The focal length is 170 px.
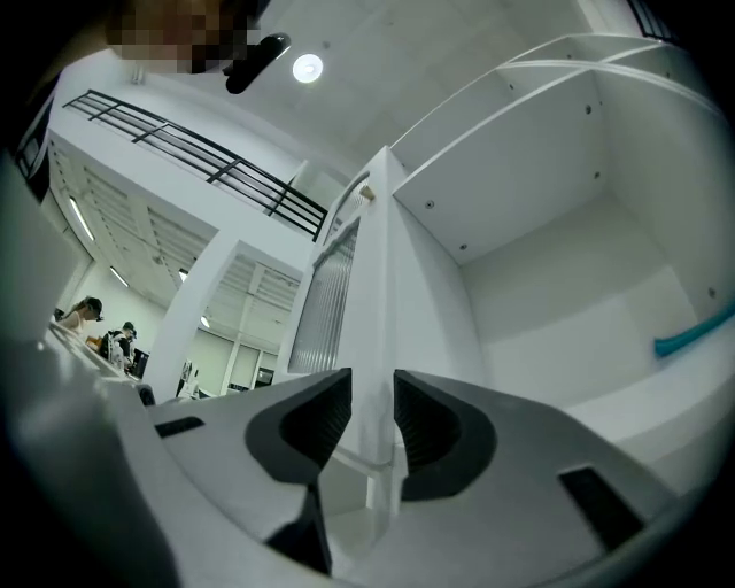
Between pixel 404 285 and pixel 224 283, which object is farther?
pixel 224 283

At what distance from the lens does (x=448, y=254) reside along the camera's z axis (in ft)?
1.114

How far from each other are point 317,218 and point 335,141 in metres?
2.100

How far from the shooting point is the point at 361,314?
0.526 feet

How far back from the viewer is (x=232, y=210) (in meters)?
1.400

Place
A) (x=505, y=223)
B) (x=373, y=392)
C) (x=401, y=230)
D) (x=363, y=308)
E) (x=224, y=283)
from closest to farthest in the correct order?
(x=373, y=392) < (x=363, y=308) < (x=401, y=230) < (x=505, y=223) < (x=224, y=283)

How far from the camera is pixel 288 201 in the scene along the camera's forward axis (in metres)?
2.386

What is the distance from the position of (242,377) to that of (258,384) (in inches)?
28.62

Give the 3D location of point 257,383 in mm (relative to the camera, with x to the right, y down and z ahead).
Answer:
(-4301, 3663, 5635)

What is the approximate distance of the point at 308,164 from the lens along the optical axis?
10.921ft

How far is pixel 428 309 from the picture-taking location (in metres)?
0.189

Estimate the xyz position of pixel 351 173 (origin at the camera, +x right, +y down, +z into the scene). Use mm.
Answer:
(-350, -2542, 3401)

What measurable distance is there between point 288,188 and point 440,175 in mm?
2956

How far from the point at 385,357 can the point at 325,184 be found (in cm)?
458.3

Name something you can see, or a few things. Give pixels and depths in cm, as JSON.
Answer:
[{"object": "door", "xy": [373, 265], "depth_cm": 17.9}]

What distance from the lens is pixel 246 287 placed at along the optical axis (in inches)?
92.46

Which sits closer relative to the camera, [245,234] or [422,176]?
[422,176]

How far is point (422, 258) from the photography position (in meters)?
0.230
